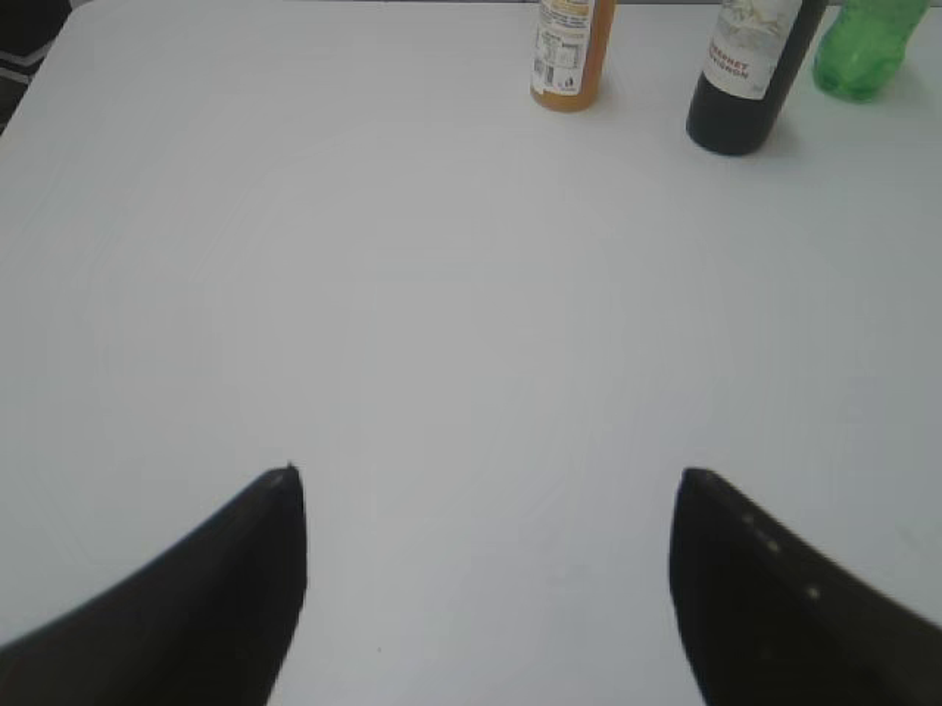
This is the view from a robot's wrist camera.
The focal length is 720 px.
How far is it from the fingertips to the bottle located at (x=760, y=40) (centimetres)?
It measures 42.5 cm.
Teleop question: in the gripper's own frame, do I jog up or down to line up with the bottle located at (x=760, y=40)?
Move up.
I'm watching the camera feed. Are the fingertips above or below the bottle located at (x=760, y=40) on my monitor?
In the frame, the fingertips are below the bottle located at (x=760, y=40).
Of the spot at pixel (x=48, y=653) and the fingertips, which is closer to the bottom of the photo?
The spot at pixel (x=48, y=653) is nearer the bottom of the photo than the fingertips.
